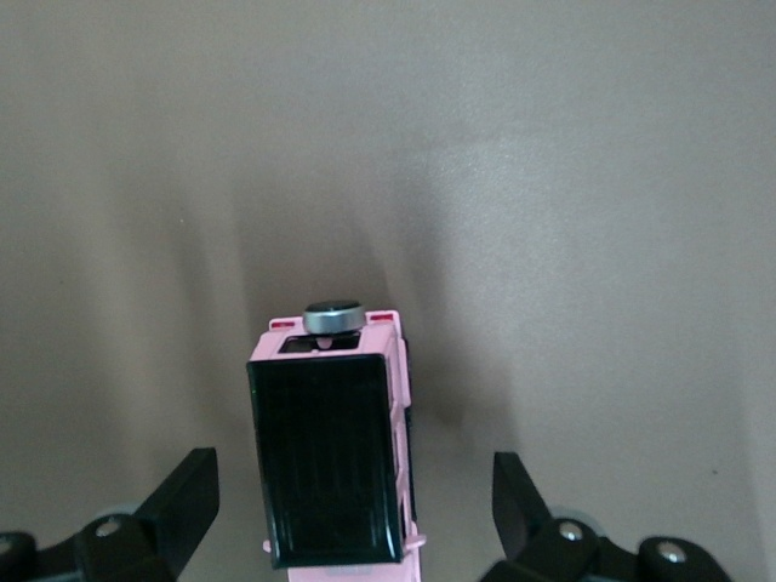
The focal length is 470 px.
Input: how much to nudge the hand left or right for the jeep near (334, 455)
Output: left by 6 mm
Input: What vertical correction in the tool frame aligns the tool tip with the jeep near (334, 455)?
Output: up by 15 mm
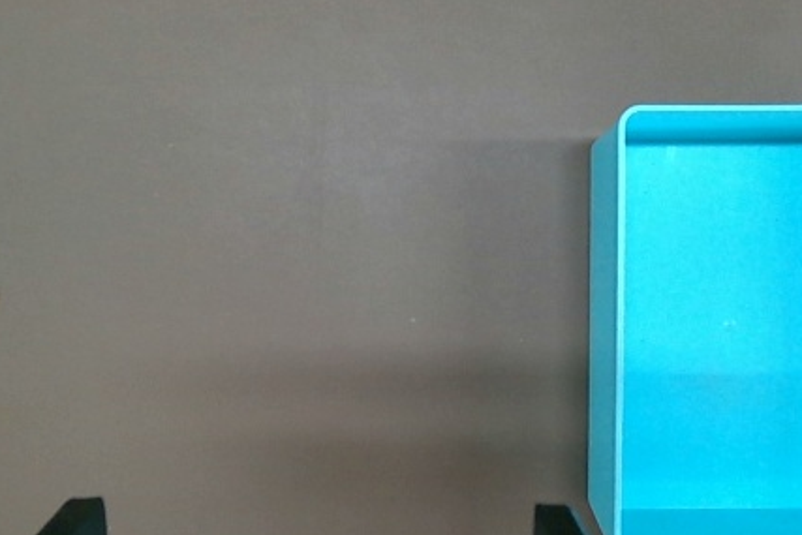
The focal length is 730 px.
Input: how much to nudge the hand left or right for the turquoise bin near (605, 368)
Output: right by 179 mm
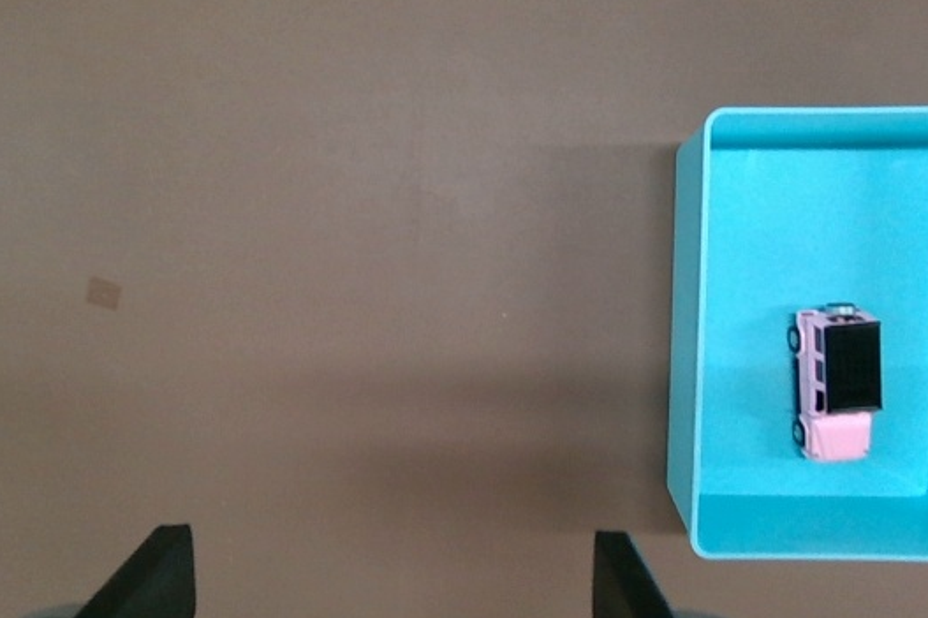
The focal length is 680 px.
Input: how much to nudge the hand left or right for the bin near (685, 337)
Output: right by 199 mm
